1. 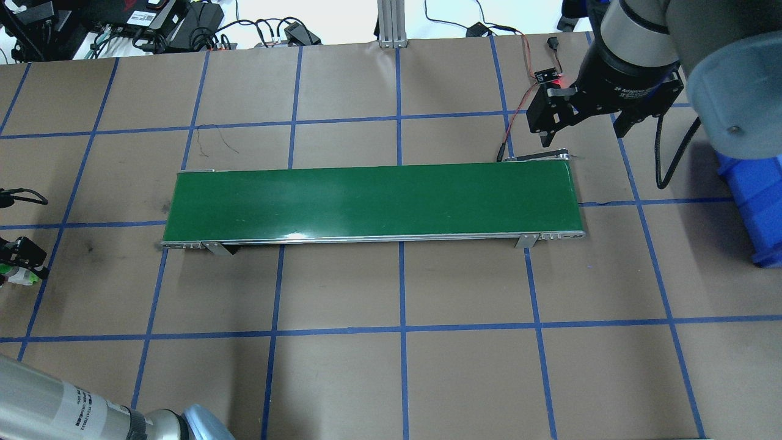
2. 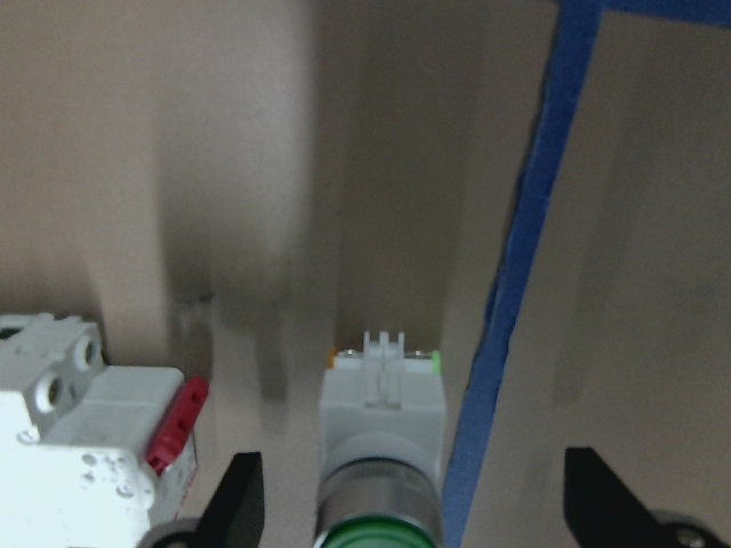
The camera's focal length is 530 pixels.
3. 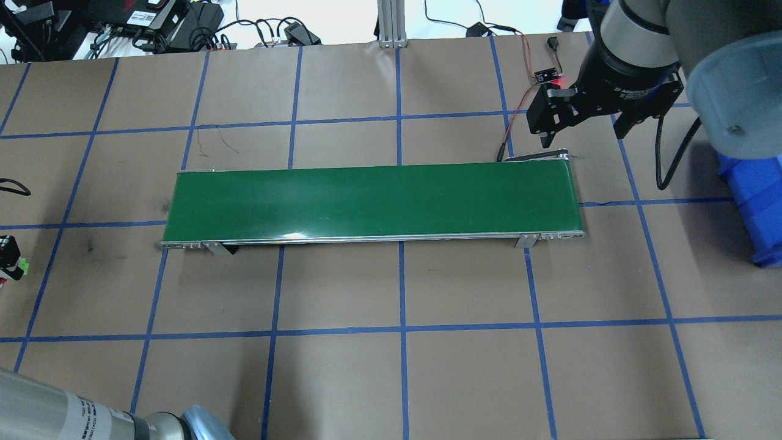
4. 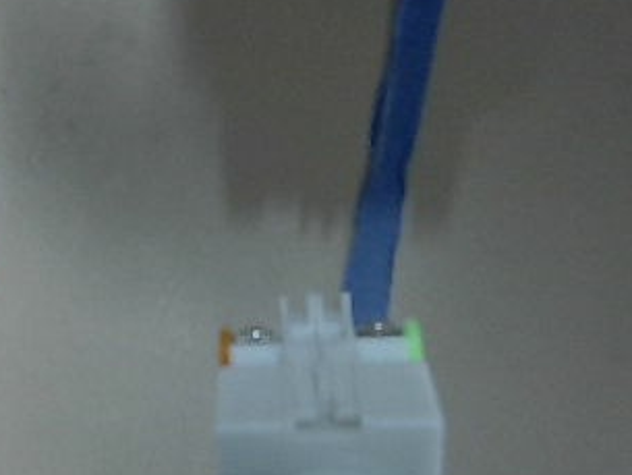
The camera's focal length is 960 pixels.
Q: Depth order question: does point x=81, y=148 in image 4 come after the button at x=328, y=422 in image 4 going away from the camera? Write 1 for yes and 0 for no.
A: 1
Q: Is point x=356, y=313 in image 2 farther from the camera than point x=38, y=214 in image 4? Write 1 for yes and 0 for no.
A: 0
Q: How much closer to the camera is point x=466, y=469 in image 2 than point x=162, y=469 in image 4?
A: 5.5 cm.
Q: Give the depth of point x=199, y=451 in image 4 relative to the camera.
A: 22.5 cm.
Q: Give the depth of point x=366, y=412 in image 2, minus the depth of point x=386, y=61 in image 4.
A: -6.3 cm.
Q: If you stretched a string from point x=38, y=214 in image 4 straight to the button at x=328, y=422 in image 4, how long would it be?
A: 9.3 cm.
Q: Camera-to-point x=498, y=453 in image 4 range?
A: 22.8 cm.
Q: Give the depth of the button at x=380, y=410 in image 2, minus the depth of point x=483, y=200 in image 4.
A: -7.6 cm.
